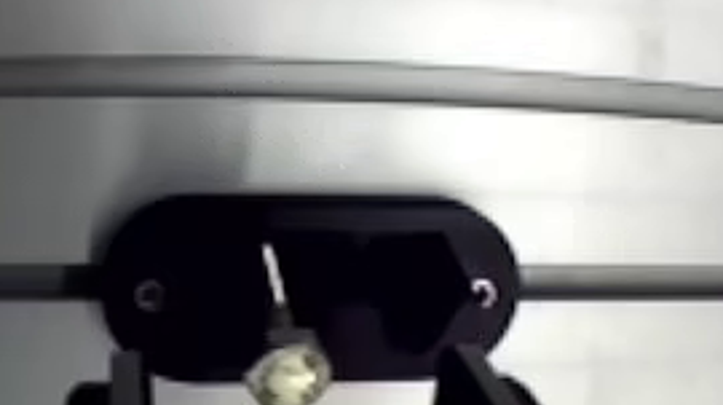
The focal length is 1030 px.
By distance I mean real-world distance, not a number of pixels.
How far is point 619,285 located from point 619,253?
0.044ft

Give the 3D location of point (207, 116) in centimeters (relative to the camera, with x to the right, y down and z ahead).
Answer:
(-3.6, -2.0, 24.1)

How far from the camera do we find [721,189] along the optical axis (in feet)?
0.92

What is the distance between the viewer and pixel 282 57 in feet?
0.79

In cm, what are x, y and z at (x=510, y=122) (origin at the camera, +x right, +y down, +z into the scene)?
(3.8, -2.0, 26.1)

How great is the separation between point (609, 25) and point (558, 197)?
47mm

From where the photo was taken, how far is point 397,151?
0.26 metres

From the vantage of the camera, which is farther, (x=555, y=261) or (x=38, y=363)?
(x=555, y=261)

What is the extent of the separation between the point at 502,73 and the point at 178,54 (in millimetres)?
84

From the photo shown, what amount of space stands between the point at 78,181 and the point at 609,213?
0.14 metres

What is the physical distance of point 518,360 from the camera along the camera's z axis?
27.6cm

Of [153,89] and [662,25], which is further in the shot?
[662,25]

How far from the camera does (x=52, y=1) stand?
22.6 cm

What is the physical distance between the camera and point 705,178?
0.28 metres

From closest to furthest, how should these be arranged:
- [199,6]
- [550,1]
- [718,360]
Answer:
[199,6], [550,1], [718,360]

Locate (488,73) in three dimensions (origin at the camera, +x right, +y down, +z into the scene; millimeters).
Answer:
(33, -33, 262)

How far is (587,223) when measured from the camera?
0.895 feet

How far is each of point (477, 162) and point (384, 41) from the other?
0.04 m

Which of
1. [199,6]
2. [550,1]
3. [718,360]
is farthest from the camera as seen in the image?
[718,360]

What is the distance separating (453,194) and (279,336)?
0.07 m

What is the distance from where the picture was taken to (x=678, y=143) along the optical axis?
10.83 inches

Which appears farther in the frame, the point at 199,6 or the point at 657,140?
the point at 657,140

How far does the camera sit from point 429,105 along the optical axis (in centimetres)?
25.5
